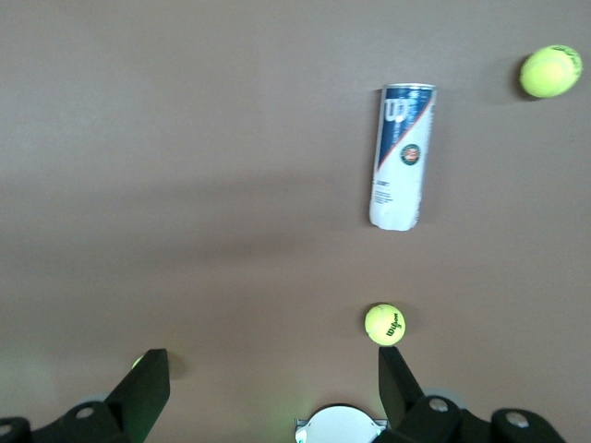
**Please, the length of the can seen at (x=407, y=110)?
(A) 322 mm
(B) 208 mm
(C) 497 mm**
B

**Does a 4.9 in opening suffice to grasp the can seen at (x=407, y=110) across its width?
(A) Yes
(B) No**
A

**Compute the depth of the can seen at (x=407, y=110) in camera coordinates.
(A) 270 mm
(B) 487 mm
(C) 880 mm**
B

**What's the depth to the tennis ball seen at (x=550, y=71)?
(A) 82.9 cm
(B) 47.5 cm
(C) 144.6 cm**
B

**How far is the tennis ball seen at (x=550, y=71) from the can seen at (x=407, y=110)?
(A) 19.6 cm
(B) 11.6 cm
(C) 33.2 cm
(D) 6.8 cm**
A

